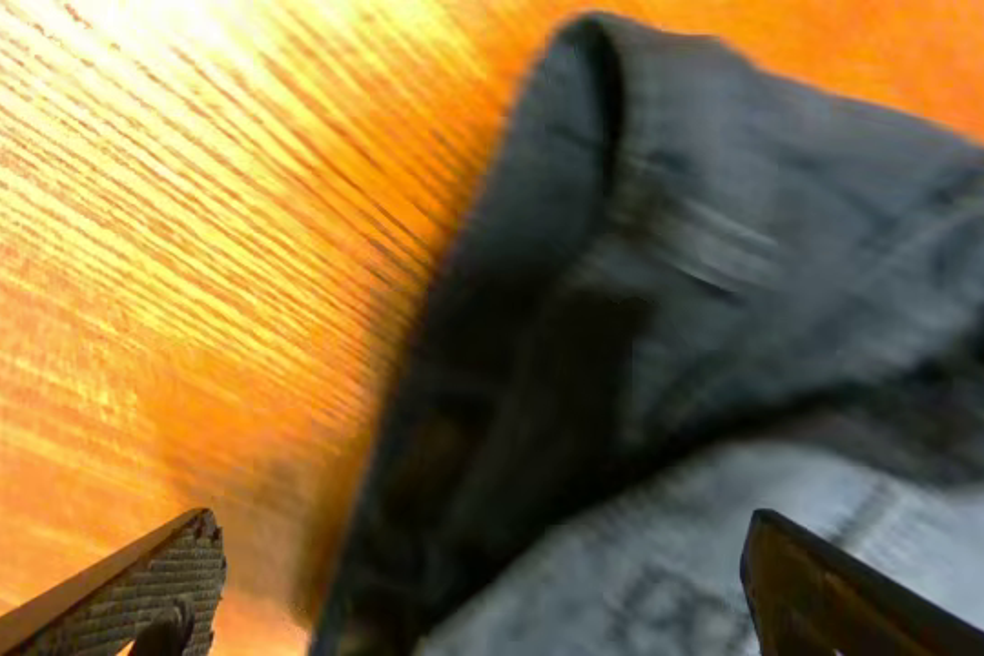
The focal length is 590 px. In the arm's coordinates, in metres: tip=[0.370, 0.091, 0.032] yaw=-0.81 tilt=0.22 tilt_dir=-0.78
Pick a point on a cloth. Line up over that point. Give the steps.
Cloth: at (711, 263)
Going straight down, the gripper lands at: (439, 391)
Offset right in the image ≈ 0.057 m
Offset up in the image ≈ 0.032 m
Image right, in the arm's axes = (cos(yaw), sin(yaw)) = (cos(-0.81), sin(-0.81)) = (0.689, -0.724)
Image up, in the arm's axes = (-sin(yaw), cos(yaw)) = (0.724, 0.689)
Move = offset right × image right + offset up × image up = 0.057 × (0.689, -0.724) + 0.032 × (0.724, 0.689) = (0.062, -0.019) m
New position = tip + move = (0.370, 0.091) + (0.062, -0.019) = (0.432, 0.072) m
Distance to move = √(0.062² + (-0.019)²) = 0.065 m
Already lined up (within 0.02 m)? 0.065 ≥ 0.02, so no
